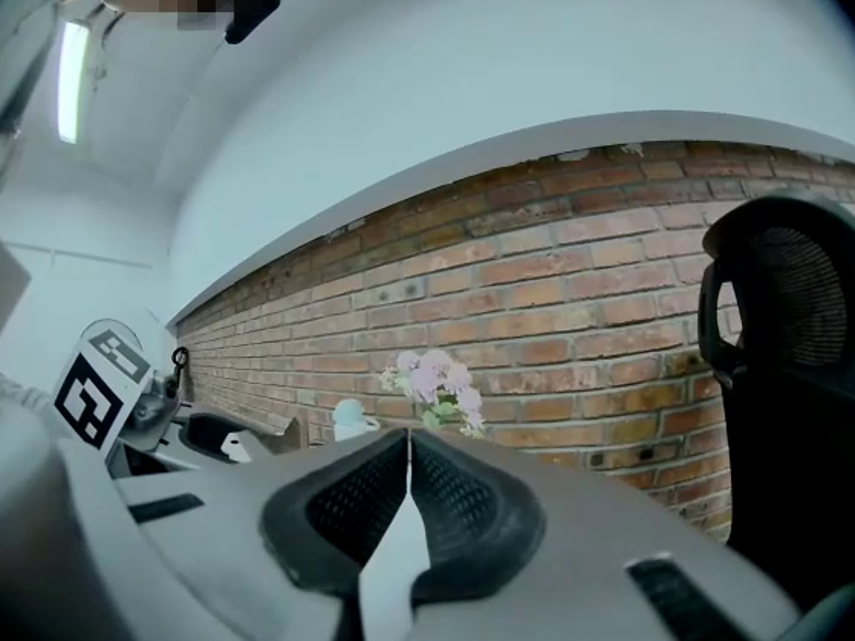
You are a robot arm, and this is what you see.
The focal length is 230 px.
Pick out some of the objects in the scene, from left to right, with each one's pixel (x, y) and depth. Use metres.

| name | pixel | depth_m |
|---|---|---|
| light blue object | [349, 418] | 0.517 |
| pink flower bouquet | [442, 389] | 0.366 |

